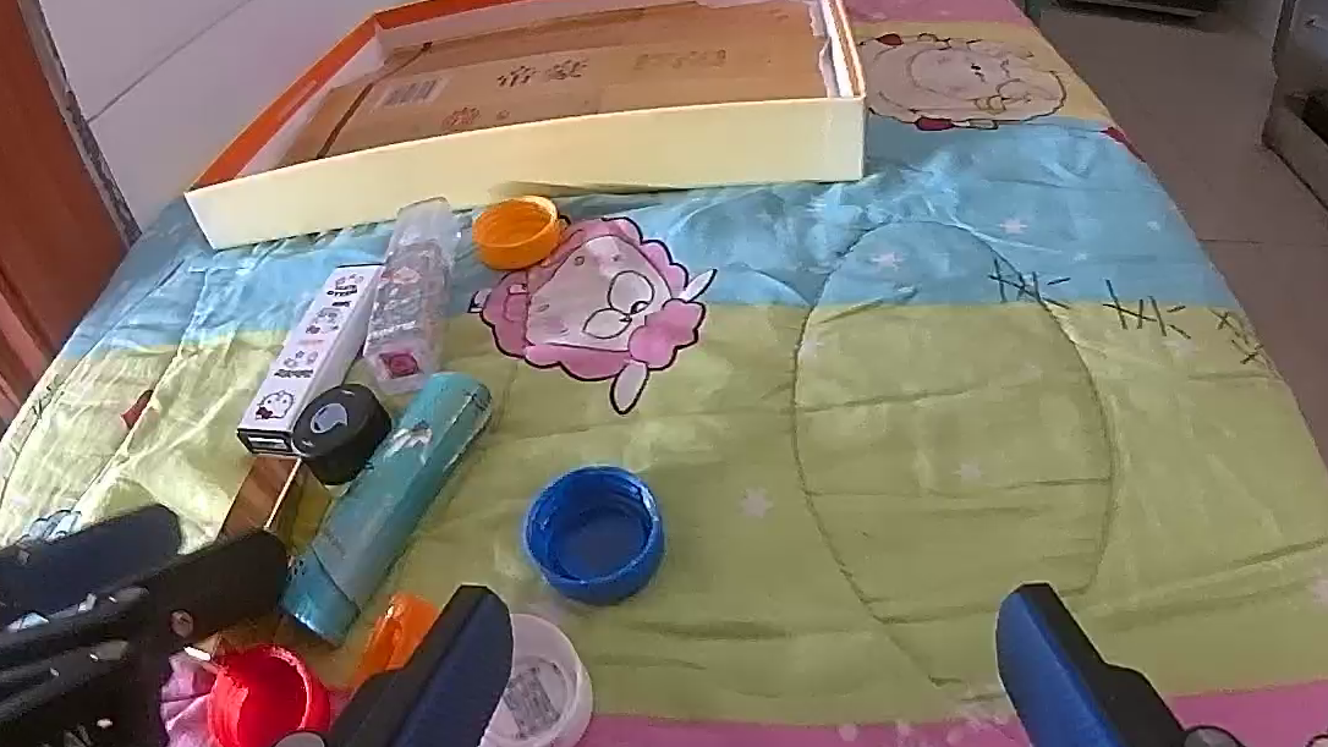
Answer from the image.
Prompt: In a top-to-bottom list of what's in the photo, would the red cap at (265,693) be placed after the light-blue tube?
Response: yes

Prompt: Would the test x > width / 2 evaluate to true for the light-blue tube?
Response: no

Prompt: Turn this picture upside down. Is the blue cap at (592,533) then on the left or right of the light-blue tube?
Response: left

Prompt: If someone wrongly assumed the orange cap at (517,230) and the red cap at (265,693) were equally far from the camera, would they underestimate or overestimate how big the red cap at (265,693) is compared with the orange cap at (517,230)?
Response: overestimate

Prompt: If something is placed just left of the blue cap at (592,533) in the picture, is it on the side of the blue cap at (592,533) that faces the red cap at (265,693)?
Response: yes

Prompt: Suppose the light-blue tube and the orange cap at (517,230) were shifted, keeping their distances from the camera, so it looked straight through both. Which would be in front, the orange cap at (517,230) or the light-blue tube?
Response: the light-blue tube

